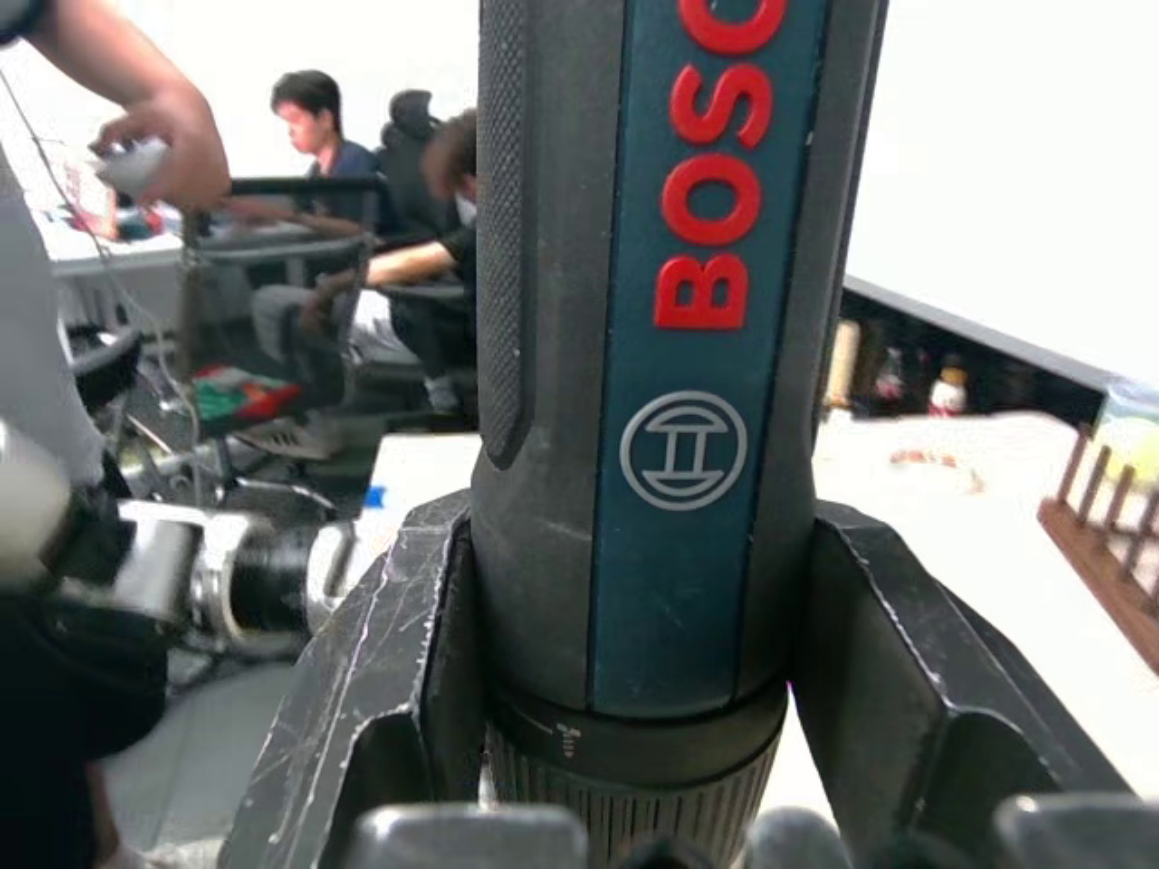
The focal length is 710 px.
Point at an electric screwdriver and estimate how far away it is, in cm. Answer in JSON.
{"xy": [670, 145], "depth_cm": 5.8}
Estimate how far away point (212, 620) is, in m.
0.339
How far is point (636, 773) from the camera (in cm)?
7.7
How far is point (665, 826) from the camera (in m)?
0.081
